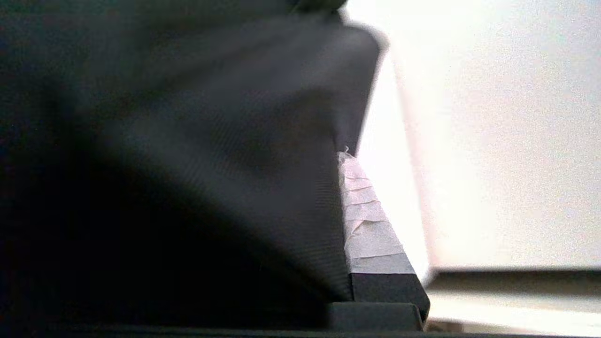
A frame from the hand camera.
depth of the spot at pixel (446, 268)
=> 45.0 cm
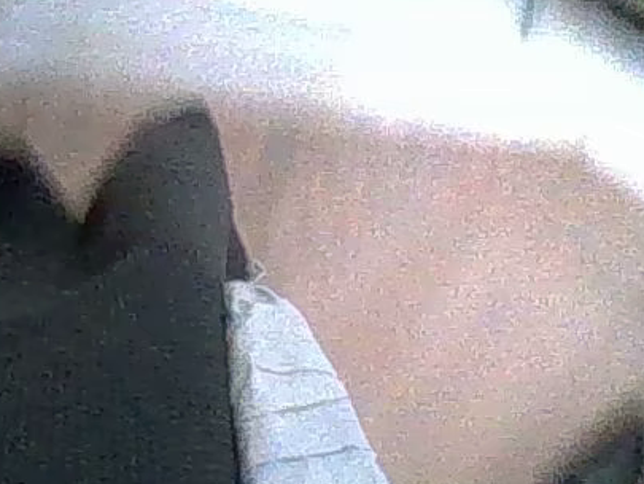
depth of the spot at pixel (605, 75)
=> 55.4 cm
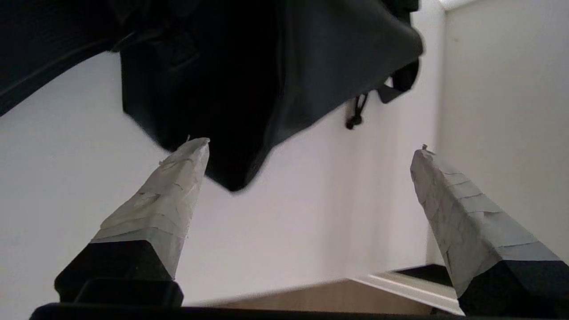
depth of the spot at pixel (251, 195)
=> 21.0 cm
